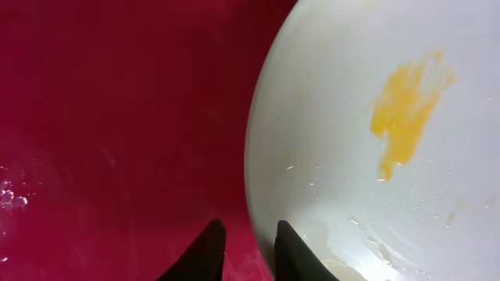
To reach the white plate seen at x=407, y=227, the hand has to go right.
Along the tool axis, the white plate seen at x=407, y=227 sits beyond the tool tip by 1.5 centimeters.
